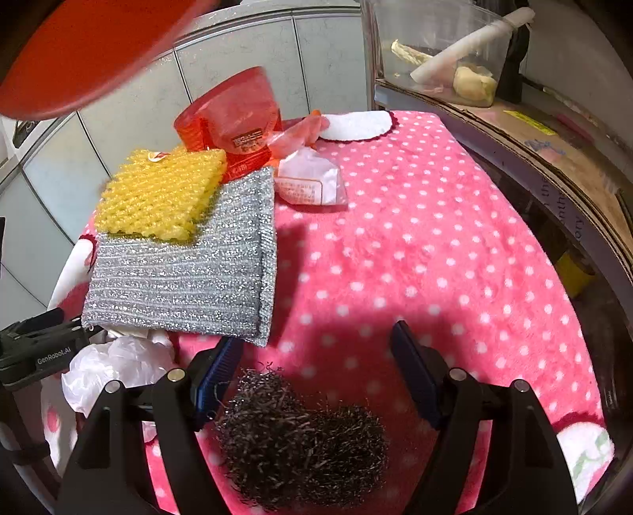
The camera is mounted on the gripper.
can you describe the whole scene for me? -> a yellow textured scrubbing pad and a silver sparkly one sit on a pink polka dot cloth, next to some crumpled red and whitish plastic packaging. a tangle of dark metal scrubber lies between the black gripper fingers at the bottom. there's a clear plastic container with a few things in it at the top right, and pale tiles behind.
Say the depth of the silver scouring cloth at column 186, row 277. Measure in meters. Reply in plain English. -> In camera coordinates, the silver scouring cloth at column 186, row 277 has a depth of 0.103 meters.
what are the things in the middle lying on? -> they're on a pink fabric with white polka dots.
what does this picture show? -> a black gripper reaching over a pink dotted cloth that has a few cleaning pads, a wiry metal scrubber and some crumpled plastic on it.
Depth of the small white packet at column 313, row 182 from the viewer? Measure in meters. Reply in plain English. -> The z-distance from the camera to the small white packet at column 313, row 182 is 0.164 meters.
